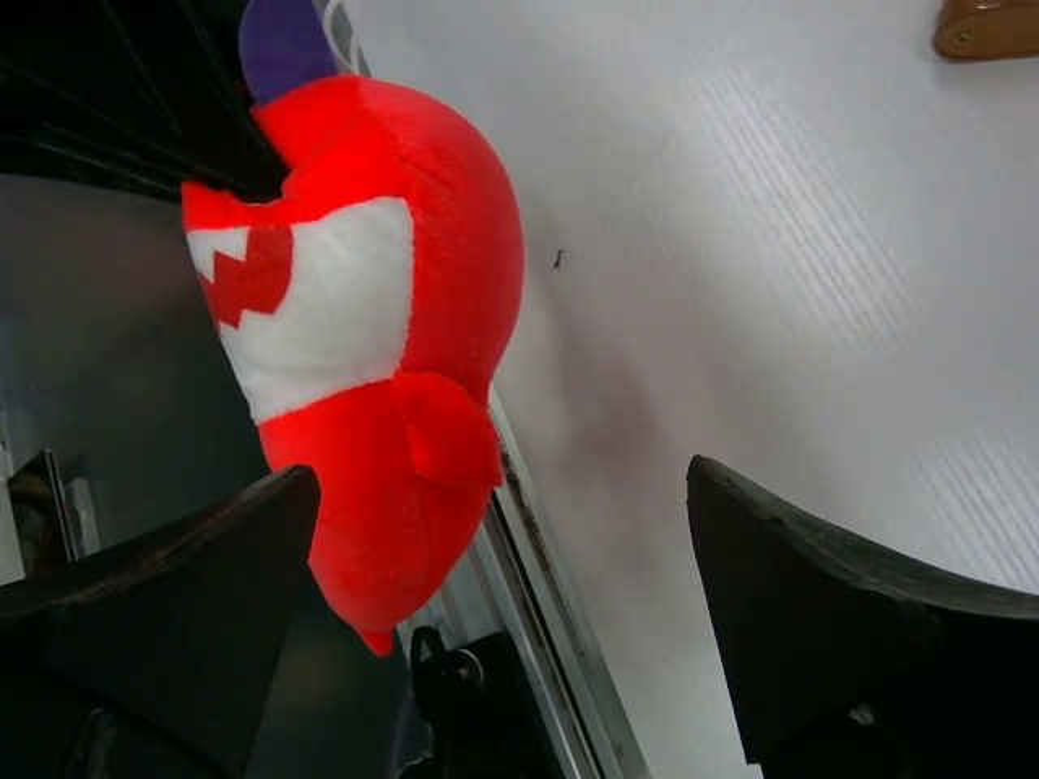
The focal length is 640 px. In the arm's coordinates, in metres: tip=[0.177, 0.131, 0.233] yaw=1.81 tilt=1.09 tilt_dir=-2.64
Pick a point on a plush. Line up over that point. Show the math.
Plush: at (362, 292)
Spot straight below the gripper: (696, 484)
Error right in the image ~ -0.041 m
Error up in the image ~ 0.050 m
Image right, in the arm's axes = (cos(yaw), sin(yaw)) = (cos(1.81), sin(1.81)) = (-0.237, 0.972)
Image up, in the arm's axes = (-sin(yaw), cos(yaw)) = (-0.972, -0.237)
Move = error right * image right + error up * image up = -0.041 * (-0.237, 0.972) + 0.050 * (-0.972, -0.237) = (-0.039, -0.052) m
New position = tip + move = (0.177, 0.131) + (-0.039, -0.052) = (0.138, 0.079) m
Distance to move = sqrt((-0.039)**2 + (-0.052)**2) = 0.065 m
Lined up to begin with (within 0.02 m)? 0.065 >= 0.02, so no
